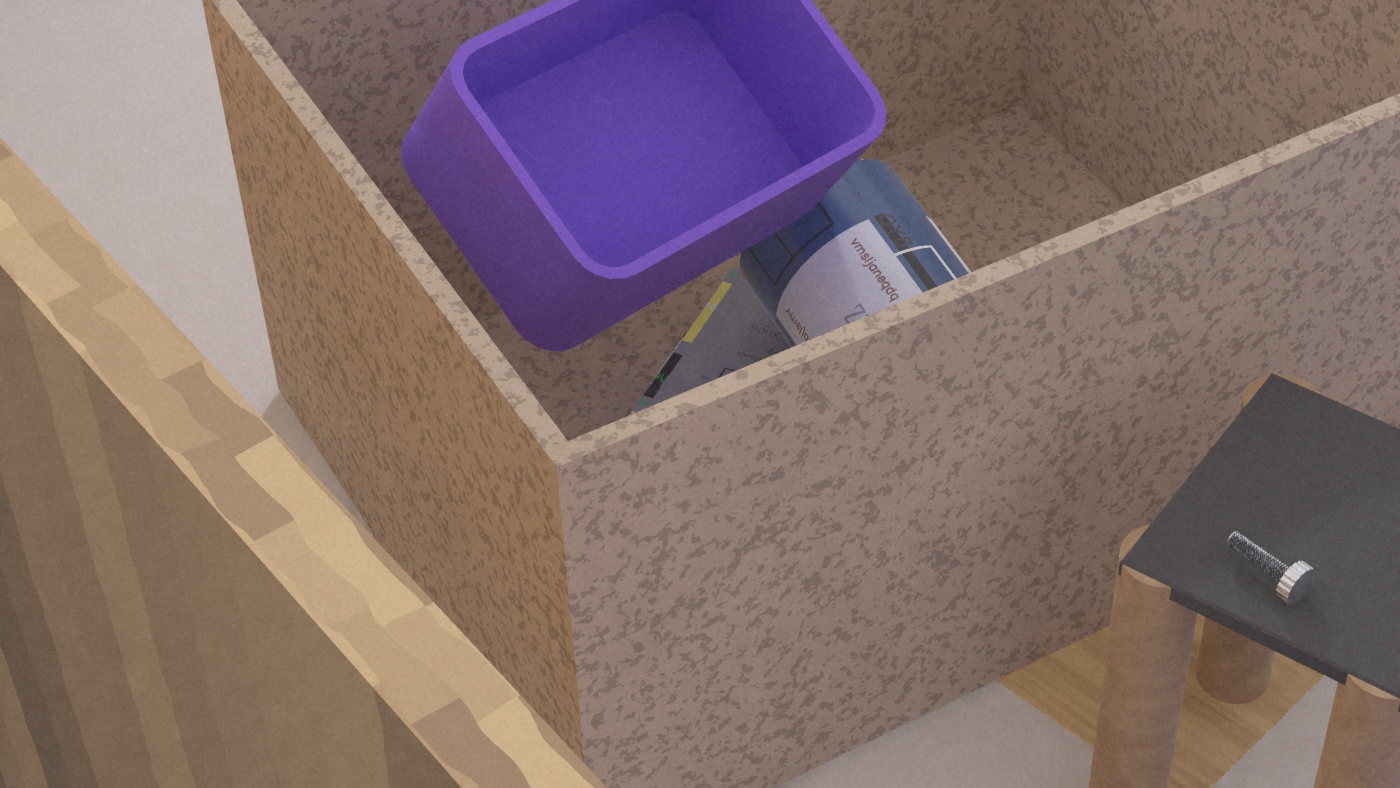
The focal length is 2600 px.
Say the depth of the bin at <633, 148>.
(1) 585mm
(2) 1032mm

2

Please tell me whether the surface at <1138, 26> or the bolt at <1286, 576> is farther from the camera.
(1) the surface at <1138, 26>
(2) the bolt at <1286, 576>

1

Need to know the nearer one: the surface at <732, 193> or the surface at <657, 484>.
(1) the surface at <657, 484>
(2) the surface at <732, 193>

1

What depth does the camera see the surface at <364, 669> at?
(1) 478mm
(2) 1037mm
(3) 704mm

1

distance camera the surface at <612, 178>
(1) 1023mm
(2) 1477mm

1

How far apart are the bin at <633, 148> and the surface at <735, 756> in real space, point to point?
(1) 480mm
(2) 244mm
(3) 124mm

2

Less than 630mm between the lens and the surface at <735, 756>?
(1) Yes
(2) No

2

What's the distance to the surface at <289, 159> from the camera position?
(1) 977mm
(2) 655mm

1

